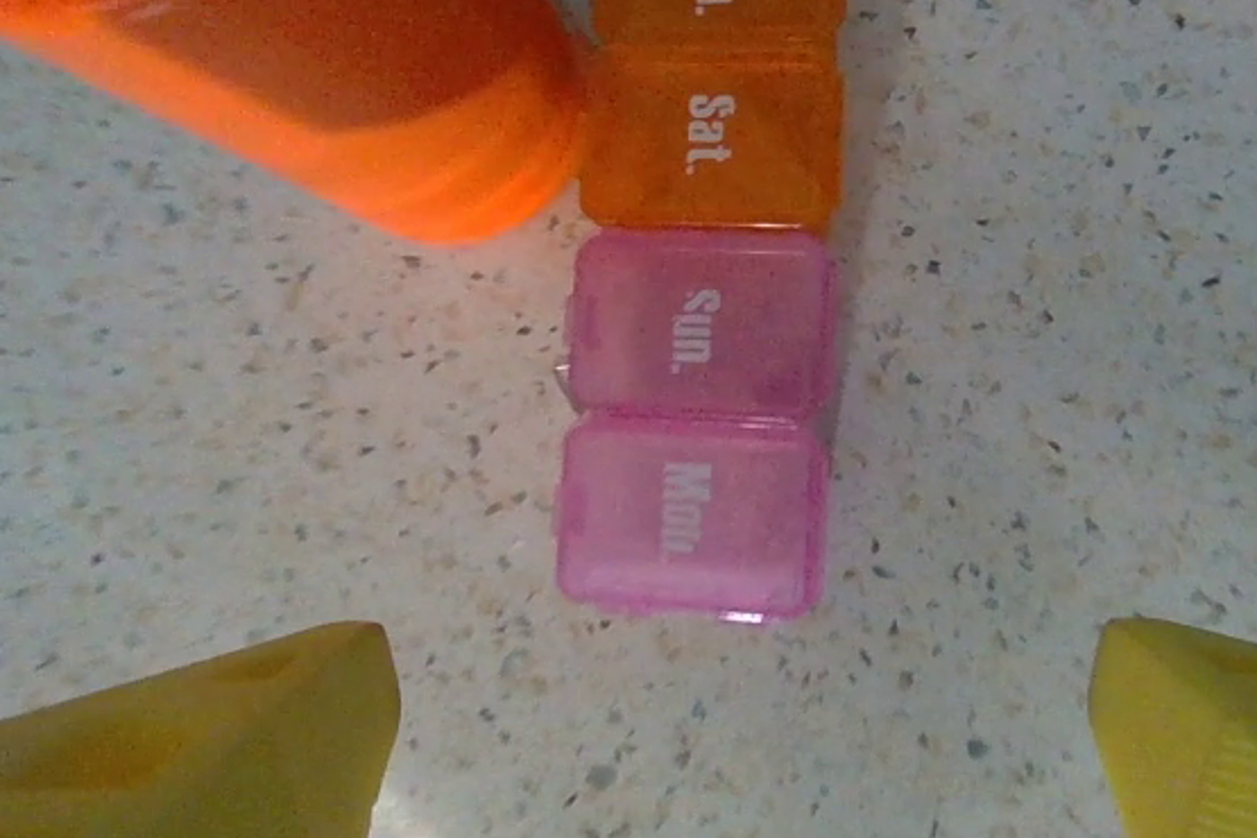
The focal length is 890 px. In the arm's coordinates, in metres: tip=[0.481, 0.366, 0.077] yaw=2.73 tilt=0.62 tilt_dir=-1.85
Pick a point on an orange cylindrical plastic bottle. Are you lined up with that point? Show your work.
Orange cylindrical plastic bottle: at (297, 10)
Spot straight below the gripper: (763, 611)
Error right in the image ≈ -0.040 m
Error up in the image ≈ 0.064 m
Image right, in the arm's axes = (cos(yaw), sin(yaw)) = (cos(2.73), sin(2.73)) = (-0.916, 0.400)
Image up, in the arm's axes = (-sin(yaw), cos(yaw)) = (-0.400, -0.916)
Move = error right × image right + error up × image up = -0.040 × (-0.916, 0.400) + 0.064 × (-0.400, -0.916) = (0.011, -0.075) m
Goal = tip + move = (0.481, 0.366) + (0.011, -0.075) = (0.492, 0.291) m
Length of the move = √(0.011² + (-0.075)²) = 0.076 m
Lined up (within 0.02 m)? 0.076 ≥ 0.02, so no
